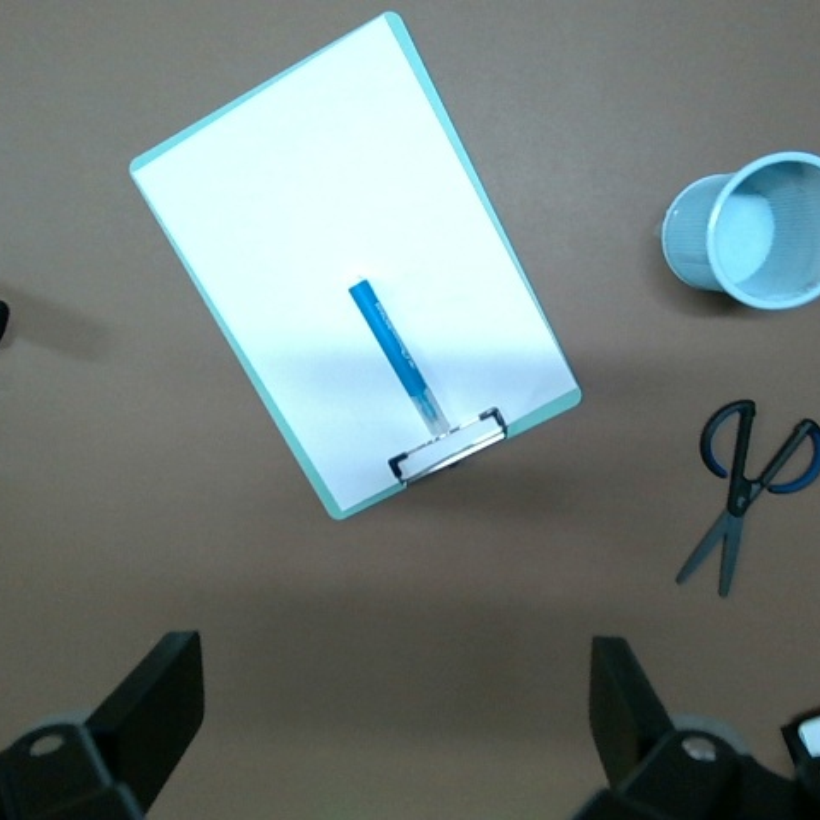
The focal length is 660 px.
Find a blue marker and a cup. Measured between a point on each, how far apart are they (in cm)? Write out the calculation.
Blue marker: pixel (364, 298), depth ≈ 48.3 cm
Cup: pixel (767, 234), depth ≈ 46.9 cm
Difference across the image ≈ 29.2 cm
Depth difference = 48.3 - 46.9 = 1.4 cm
Straight-line distance = √(difference across the image² + depth difference²) = √(29.2² + 1.4²) = 29.2 cm
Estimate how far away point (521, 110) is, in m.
0.465
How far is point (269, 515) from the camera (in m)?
0.537
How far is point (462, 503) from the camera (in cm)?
53.1
